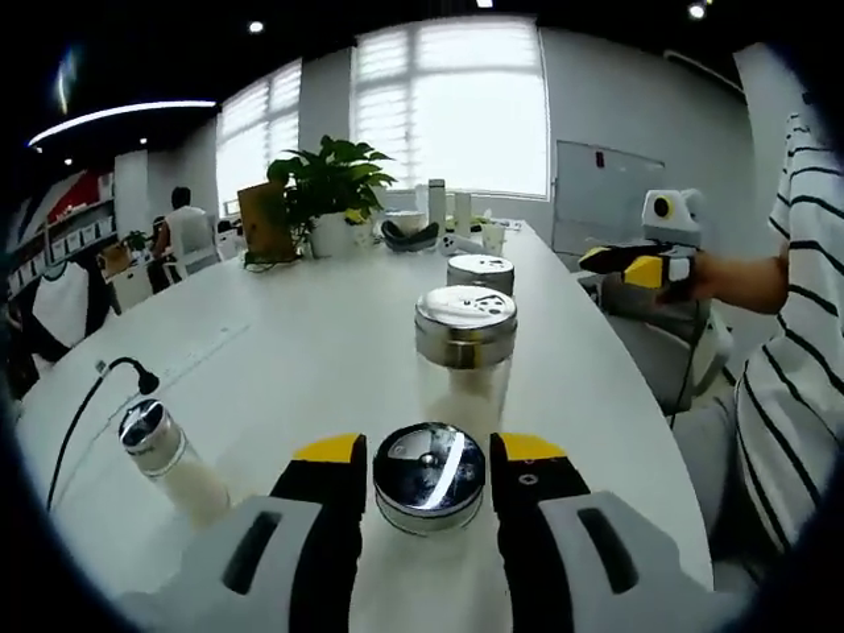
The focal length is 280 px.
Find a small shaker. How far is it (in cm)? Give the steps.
Pixel: (488, 271)
Endpoints: (447, 266), (514, 278)
Size in the image = sqrt((514 - 447)^2 + (278 - 266)^2) = 68 px
True size ≈ 5.0 cm
Depth = focal length * true size / size in the image = 280 * 5.0 / 68 = 20.6 cm
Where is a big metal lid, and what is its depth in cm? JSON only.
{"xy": [429, 468], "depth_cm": 9.6}
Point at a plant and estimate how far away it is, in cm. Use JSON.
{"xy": [332, 181], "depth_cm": 68.6}
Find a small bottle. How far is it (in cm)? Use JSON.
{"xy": [435, 185], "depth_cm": 93.6}
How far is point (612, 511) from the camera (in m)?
0.046
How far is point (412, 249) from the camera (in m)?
0.765
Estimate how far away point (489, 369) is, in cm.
12.9
